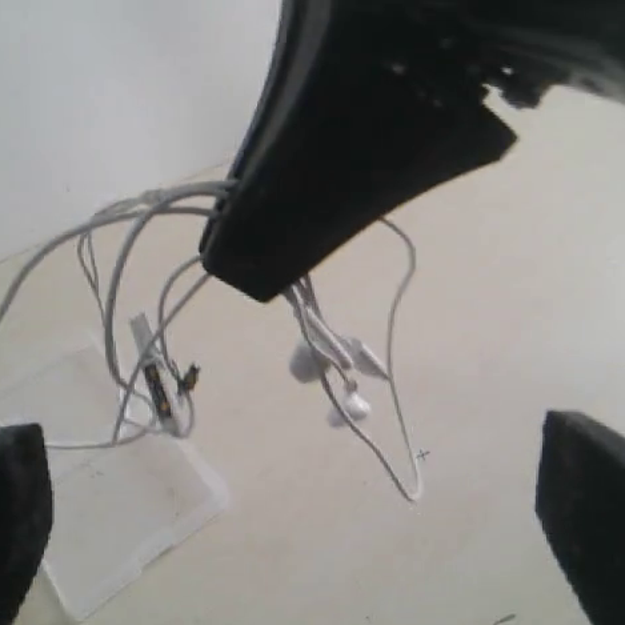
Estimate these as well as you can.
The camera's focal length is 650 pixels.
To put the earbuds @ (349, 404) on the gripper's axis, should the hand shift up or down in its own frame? Down.
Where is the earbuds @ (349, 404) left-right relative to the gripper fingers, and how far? Right 1.8 in.
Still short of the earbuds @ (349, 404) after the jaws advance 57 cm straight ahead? Nope.
